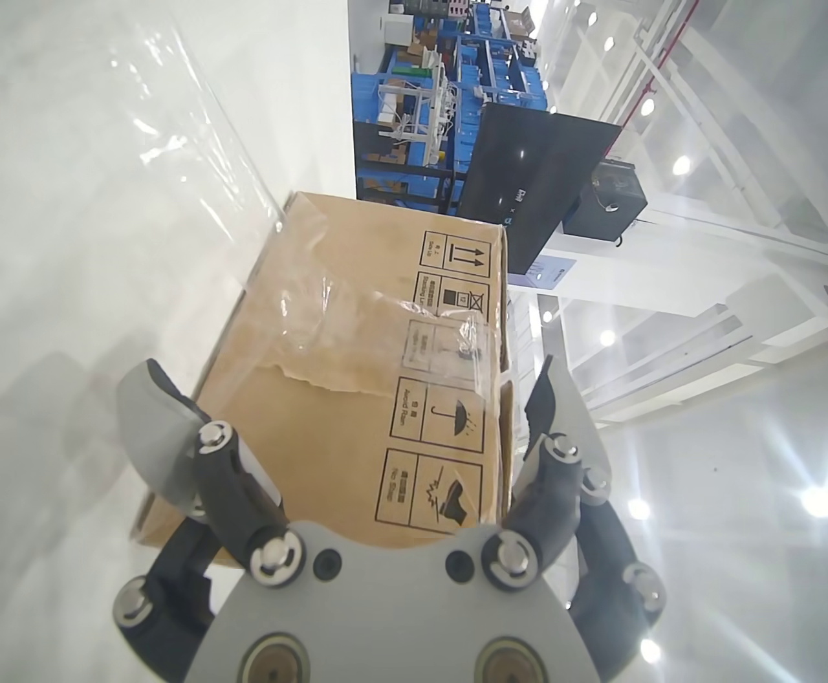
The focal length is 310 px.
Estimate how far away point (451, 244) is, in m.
0.22
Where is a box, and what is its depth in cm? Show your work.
Location: (358, 363)
Edges: (216, 349), (510, 395)
Apparent size = √((510 - 216)² + (395 - 349)²) = 298 px
True size ≈ 16.7 cm
Depth = focal length × true size / apparent size = 310 × 16.7 / 298 = 17.4 cm
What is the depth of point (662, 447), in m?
3.73
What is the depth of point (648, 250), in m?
3.27
